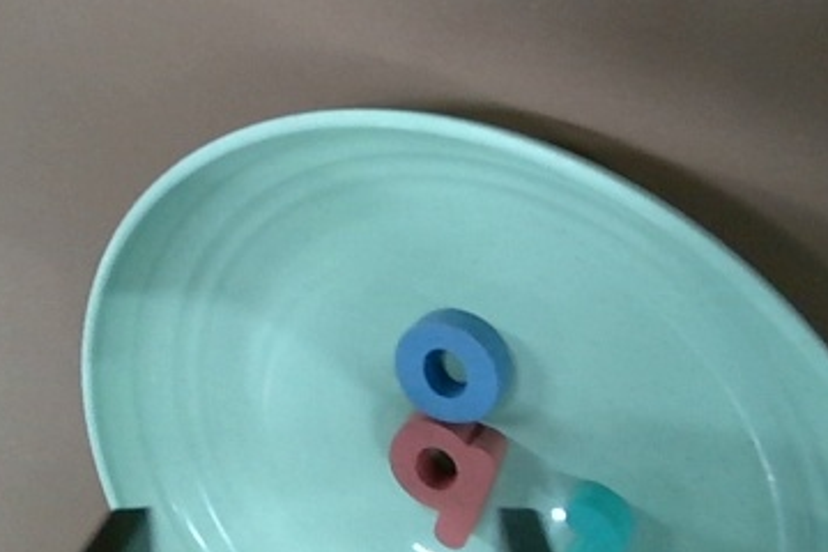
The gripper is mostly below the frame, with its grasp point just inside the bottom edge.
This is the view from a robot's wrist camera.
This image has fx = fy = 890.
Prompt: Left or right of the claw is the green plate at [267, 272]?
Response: Left

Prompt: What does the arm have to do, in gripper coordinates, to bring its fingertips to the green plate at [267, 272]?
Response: Left: 1.6 cm, up: 4.4 cm and forward: 4.8 cm

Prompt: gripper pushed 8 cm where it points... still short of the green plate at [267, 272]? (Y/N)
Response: N

